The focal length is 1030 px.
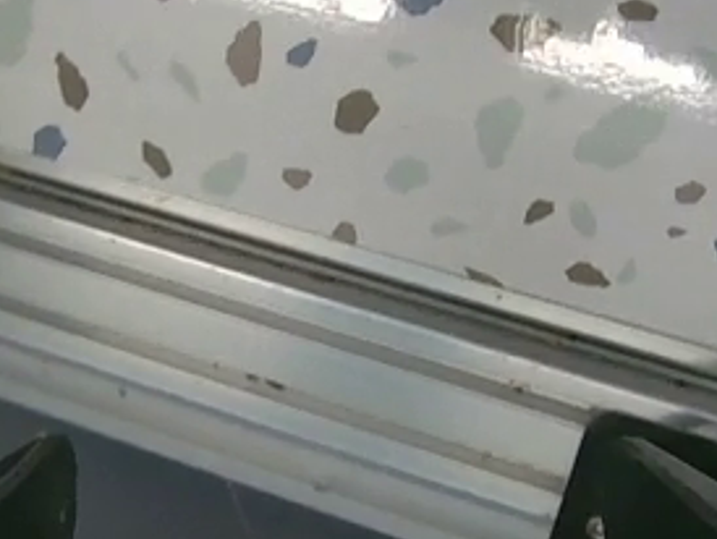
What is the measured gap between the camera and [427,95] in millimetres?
311

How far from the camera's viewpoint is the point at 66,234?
14.74 inches

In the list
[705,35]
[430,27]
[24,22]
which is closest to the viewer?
[705,35]

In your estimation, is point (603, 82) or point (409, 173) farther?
point (409, 173)

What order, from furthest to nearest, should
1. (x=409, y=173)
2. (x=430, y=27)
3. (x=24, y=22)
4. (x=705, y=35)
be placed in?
(x=24, y=22) > (x=409, y=173) > (x=430, y=27) > (x=705, y=35)

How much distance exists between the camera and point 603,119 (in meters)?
0.296

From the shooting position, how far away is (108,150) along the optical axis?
35.7 cm

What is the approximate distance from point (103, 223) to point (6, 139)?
46mm

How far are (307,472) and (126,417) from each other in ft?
0.251

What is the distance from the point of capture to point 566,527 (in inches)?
13.60

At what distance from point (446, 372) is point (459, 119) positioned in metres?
0.087

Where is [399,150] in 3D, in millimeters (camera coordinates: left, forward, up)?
(-12, 321, 36)

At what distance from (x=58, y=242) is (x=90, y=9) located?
0.288 ft

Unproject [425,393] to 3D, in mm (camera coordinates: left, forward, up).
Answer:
(-23, 352, -43)

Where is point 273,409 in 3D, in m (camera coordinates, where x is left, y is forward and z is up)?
(0.031, 0.377, -0.052)

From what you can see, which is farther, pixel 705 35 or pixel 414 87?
pixel 414 87

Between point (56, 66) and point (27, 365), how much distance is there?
0.409 ft

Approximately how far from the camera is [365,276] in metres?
0.342

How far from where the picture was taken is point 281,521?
0.399 m

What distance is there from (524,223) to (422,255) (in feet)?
0.116

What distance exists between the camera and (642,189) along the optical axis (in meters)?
0.300

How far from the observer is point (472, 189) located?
318 millimetres
